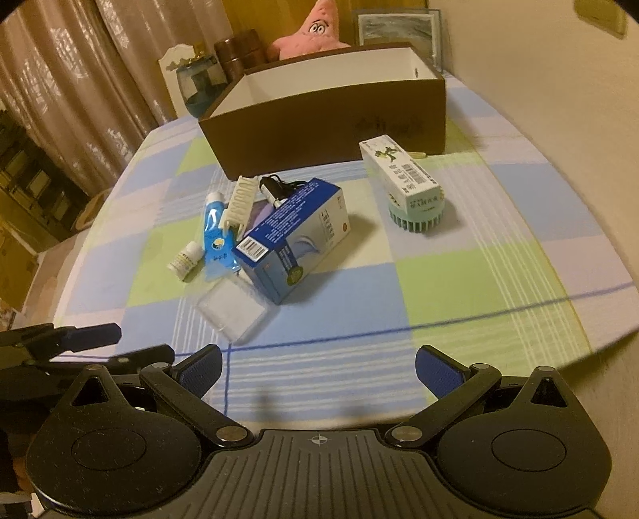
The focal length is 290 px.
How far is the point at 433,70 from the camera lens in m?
0.33

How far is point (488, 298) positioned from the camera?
254 millimetres

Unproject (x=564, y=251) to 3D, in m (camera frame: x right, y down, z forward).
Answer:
(0.281, -0.030, 0.257)

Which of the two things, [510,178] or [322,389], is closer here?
[322,389]

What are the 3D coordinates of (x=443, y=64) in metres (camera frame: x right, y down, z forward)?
(0.325, -0.557, 0.590)

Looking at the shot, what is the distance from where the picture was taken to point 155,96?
1303 mm

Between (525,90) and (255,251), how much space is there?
494mm

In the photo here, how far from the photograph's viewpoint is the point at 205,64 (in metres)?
0.55

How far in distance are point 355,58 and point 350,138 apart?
0.823 feet

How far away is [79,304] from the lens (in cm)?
38.5

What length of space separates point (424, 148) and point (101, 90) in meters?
1.88

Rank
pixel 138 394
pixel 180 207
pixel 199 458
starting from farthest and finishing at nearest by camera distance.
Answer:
1. pixel 180 207
2. pixel 138 394
3. pixel 199 458

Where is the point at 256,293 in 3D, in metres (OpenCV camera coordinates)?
(-0.067, 0.018, 0.318)

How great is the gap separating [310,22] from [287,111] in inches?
16.18

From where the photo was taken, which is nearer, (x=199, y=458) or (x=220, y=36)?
(x=199, y=458)

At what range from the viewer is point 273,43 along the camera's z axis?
565mm

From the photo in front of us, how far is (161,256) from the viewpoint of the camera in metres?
0.40

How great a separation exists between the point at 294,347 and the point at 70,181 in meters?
2.52

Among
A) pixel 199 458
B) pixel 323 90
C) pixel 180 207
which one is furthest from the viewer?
pixel 180 207

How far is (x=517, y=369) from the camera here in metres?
0.21

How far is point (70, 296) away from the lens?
40.4 cm

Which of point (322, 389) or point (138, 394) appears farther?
point (322, 389)

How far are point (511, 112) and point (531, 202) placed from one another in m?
0.24
